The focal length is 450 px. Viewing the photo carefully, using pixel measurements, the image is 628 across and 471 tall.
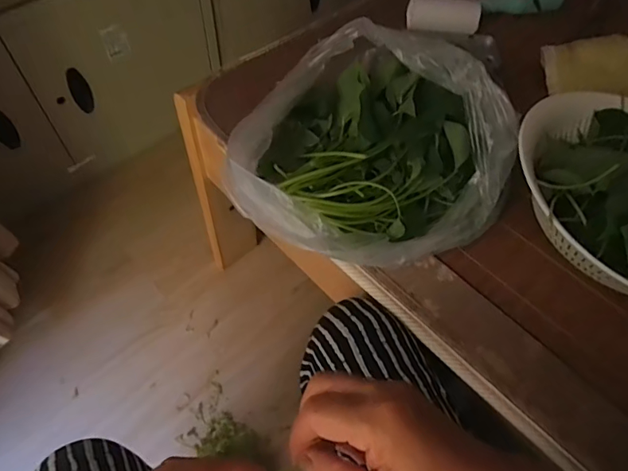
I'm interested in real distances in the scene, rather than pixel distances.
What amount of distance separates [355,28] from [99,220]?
84.6cm

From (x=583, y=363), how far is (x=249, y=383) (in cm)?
59.3

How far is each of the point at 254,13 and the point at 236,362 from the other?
85.6cm

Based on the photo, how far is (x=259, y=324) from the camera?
907 millimetres

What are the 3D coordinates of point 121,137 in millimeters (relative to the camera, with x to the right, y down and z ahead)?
(-470, -240, 1101)

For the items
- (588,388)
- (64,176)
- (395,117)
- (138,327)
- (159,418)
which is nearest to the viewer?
(588,388)

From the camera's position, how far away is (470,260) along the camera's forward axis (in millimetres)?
468

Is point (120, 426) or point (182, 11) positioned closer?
point (120, 426)

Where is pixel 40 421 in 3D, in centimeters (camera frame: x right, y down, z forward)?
(-49.1, 33.3, 80.8)

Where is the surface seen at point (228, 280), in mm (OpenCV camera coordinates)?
(-182, 96, 962)

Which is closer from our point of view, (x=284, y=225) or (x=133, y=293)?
(x=284, y=225)

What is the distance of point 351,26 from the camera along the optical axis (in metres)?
0.485

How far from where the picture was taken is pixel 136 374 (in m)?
0.860

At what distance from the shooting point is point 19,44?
845 millimetres

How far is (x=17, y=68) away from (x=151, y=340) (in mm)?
582

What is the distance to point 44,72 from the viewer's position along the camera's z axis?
0.903 meters

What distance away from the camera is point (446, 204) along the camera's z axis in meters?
0.476

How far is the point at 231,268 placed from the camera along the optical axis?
38.28 inches

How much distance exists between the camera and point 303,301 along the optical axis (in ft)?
2.992

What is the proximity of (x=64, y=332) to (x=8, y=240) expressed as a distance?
20.2cm

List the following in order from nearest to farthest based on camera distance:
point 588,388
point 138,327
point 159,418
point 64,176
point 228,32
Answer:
1. point 588,388
2. point 159,418
3. point 138,327
4. point 64,176
5. point 228,32

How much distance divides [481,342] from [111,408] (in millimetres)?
708

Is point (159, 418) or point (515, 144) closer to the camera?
point (515, 144)
